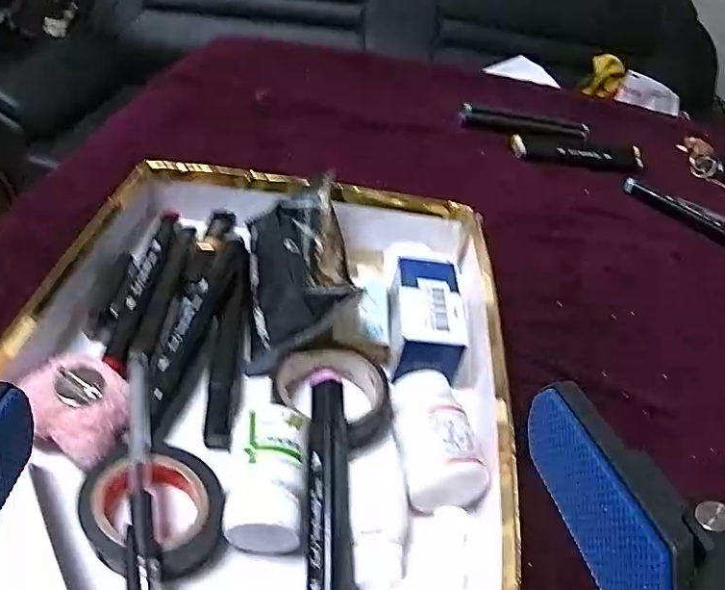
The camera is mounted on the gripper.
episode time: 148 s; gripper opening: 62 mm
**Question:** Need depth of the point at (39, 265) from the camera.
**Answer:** 320 millimeters

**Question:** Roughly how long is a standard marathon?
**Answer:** About 42.2 km

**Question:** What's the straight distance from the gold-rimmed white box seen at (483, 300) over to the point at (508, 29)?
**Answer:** 1298 millimeters

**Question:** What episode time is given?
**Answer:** 148 s

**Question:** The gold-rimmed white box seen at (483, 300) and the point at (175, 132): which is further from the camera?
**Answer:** the point at (175, 132)

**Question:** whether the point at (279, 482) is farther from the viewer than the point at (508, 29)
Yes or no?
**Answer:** no

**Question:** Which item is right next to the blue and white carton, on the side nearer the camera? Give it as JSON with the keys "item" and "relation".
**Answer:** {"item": "white bottle with red print on its label", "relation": "next to the blue and white carton, on the side nearer the camera"}

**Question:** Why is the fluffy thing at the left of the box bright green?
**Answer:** It isn't green; the fluffy thing at the left of the box is pink.

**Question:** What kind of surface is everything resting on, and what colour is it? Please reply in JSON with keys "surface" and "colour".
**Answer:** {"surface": "cloth-covered table", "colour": "dark maroon"}

